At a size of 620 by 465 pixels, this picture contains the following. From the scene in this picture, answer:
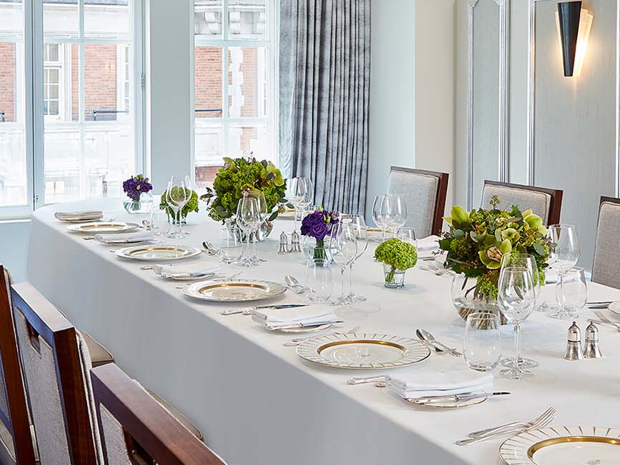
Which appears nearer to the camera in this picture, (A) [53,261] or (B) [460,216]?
(B) [460,216]

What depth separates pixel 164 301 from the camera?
2952 mm

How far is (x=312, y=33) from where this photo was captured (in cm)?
679

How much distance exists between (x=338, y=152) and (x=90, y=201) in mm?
2221

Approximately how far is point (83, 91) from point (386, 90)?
1.96 m

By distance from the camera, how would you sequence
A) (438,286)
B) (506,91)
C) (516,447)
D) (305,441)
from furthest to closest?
(506,91) → (438,286) → (305,441) → (516,447)

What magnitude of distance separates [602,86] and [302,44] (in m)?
2.06

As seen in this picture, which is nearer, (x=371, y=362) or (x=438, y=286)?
(x=371, y=362)

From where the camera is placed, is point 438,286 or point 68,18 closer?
point 438,286

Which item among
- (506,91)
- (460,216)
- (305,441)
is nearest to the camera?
(305,441)

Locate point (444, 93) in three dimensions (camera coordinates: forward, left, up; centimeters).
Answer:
(670, -86, 89)

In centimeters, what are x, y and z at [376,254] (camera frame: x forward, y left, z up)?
(301, -19, -6)

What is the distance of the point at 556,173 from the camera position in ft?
19.5

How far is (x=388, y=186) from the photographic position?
16.5ft

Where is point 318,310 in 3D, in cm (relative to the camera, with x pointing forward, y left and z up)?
(260, -2, -19)

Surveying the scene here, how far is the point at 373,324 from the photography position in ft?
8.34

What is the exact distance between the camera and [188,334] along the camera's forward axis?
2.74 metres

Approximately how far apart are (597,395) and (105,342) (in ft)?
6.62

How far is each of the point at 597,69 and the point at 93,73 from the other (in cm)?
301

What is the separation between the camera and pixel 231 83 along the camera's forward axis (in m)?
6.93

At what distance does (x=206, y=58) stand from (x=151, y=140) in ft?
2.24

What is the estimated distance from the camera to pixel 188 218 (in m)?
4.75

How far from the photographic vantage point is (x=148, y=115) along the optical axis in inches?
257
